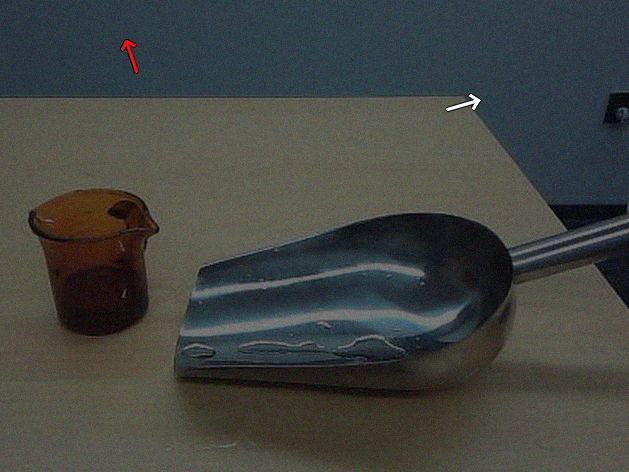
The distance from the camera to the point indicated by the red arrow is 159.3 cm.
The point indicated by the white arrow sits 181.4 cm from the camera.
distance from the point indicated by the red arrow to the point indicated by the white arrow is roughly 92.3 cm
